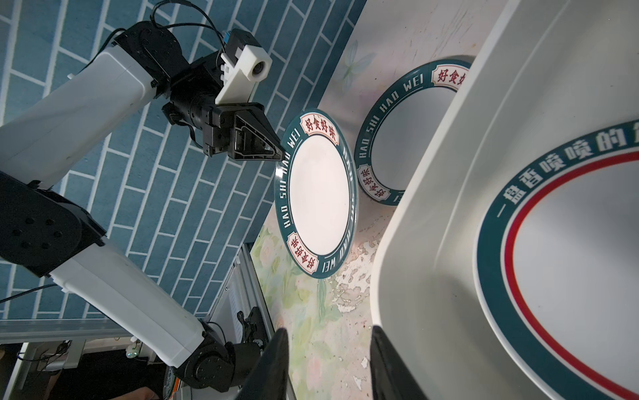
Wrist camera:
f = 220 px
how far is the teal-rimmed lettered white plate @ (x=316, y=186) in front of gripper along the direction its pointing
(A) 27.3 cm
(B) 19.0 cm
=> (B) 19.0 cm
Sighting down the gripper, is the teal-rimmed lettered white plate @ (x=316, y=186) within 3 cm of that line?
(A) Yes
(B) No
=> (A) Yes
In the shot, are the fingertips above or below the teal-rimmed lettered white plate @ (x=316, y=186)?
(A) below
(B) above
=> (A) below
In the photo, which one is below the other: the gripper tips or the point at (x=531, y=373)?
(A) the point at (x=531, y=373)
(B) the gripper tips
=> (A) the point at (x=531, y=373)
